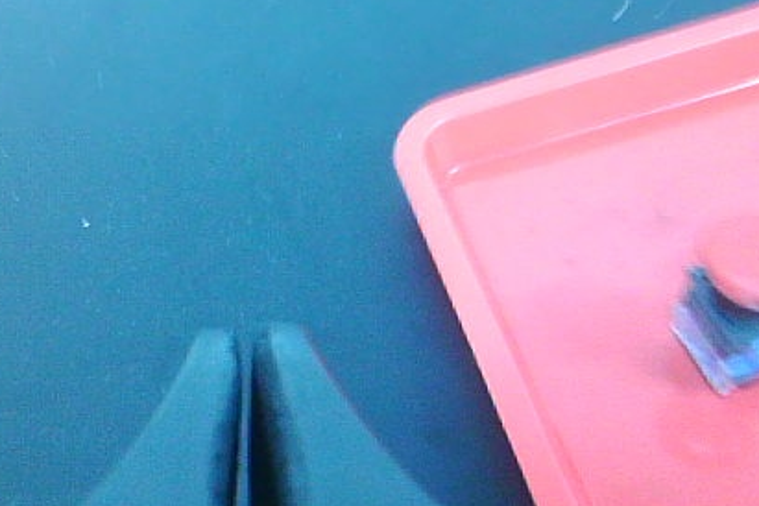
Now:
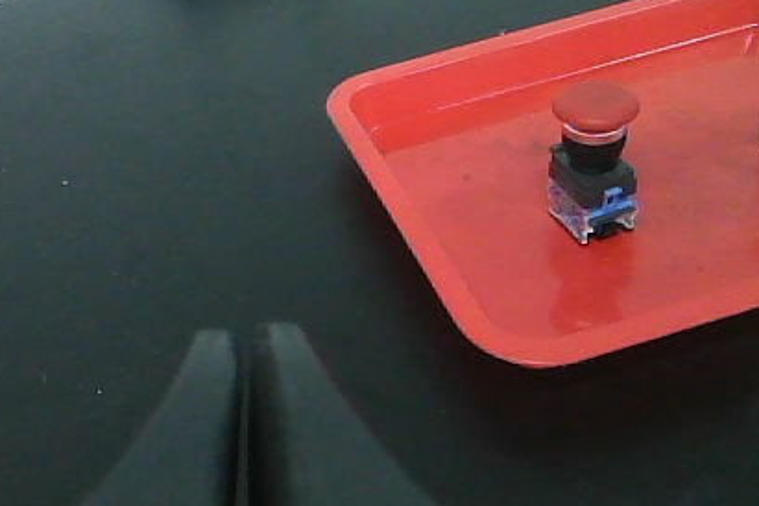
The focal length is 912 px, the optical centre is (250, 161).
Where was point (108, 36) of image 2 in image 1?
out of view
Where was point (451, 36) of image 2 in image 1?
[552, 13]
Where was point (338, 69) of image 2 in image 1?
[409, 54]
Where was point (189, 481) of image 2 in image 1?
on the gripper
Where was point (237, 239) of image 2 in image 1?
hidden
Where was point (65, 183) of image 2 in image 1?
[85, 225]
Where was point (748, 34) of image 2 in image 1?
out of view
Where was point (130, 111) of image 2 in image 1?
[159, 115]
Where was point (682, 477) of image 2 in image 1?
out of view
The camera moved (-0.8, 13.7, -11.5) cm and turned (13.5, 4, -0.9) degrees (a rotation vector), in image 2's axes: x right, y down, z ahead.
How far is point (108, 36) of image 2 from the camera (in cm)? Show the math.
Same point in image 1: out of view, so can't triangulate
Depth by eye ≈ 76.8 cm
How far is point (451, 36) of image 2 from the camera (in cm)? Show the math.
Same point in image 1: (552, 13)
Lens distortion: small
With the camera's turn undone = (552, 13) rotated by (-13.5, -4, 0.9) degrees = (481, 234)
Parallax in y = 234 - 36 = 198 px
Pixels from centre = 234 - 161 = 73 px
Depth = (focal length × move down - pixels from centre × move ahead) / parallax = (912 × 13.7 - 73 × (-11.5)) / 198 = (12494.4 - (-839.5)) / 198 = 13333.9 / 198 = 67.3 cm
